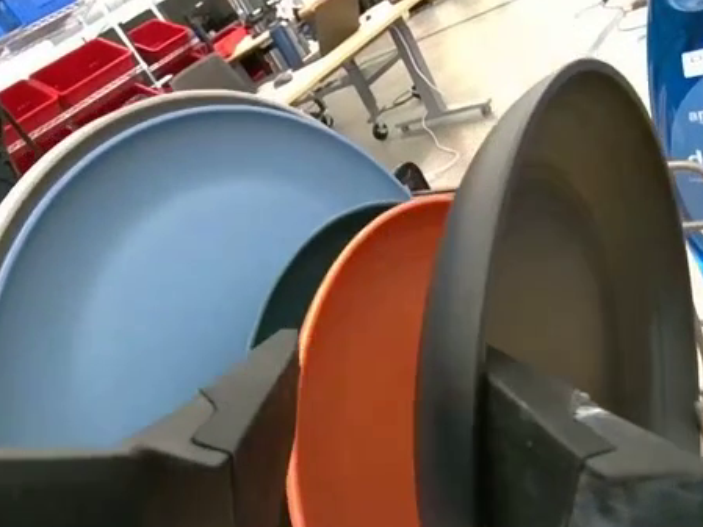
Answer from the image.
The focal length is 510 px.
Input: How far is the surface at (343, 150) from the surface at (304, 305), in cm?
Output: 13.1 centimeters
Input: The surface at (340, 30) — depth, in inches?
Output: 96.4 inches
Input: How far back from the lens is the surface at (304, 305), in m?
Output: 0.204 meters
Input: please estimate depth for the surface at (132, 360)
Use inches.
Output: 8.4 inches
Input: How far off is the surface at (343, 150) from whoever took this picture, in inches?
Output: 11.9 inches
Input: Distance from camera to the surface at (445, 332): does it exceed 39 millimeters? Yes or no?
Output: yes
